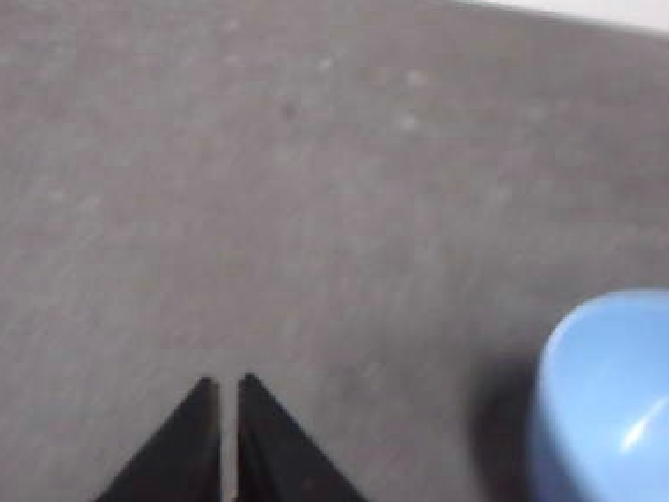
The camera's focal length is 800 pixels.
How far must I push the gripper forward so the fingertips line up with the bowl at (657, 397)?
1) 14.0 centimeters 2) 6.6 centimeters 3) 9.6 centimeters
1
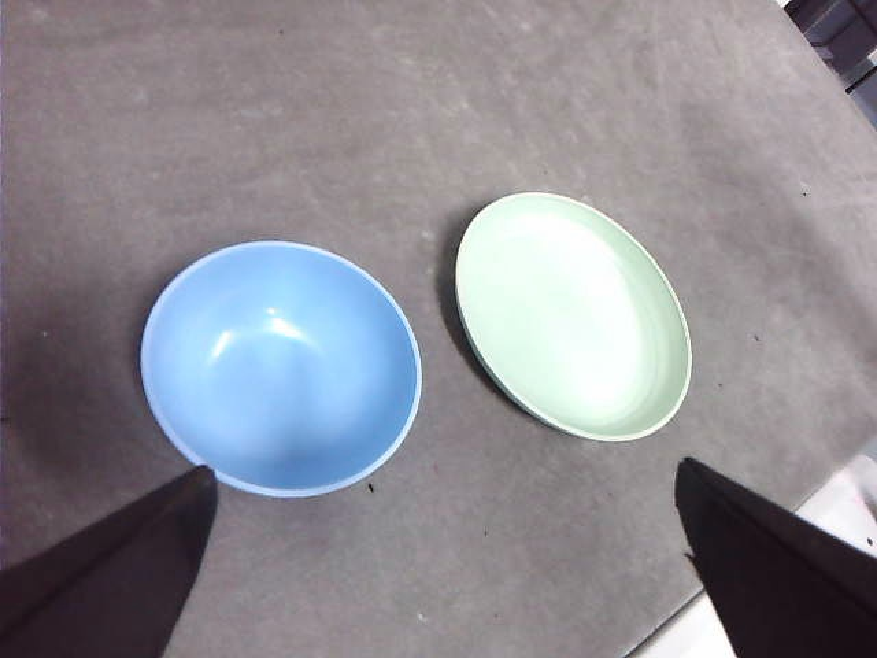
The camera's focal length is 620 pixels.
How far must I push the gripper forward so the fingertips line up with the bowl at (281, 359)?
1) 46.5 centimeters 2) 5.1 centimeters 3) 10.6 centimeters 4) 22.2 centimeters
4
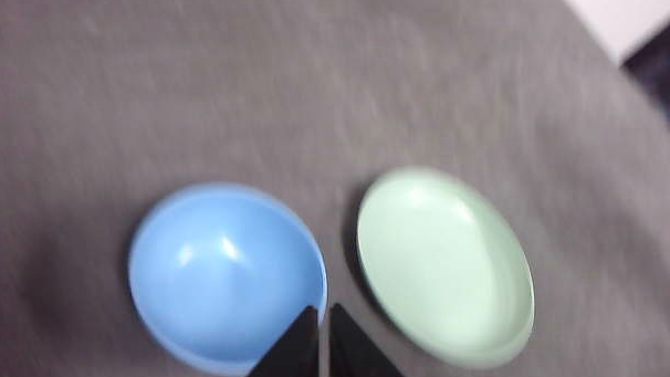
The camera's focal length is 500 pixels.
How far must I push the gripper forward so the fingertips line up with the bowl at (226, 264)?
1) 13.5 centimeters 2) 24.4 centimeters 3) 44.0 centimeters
2
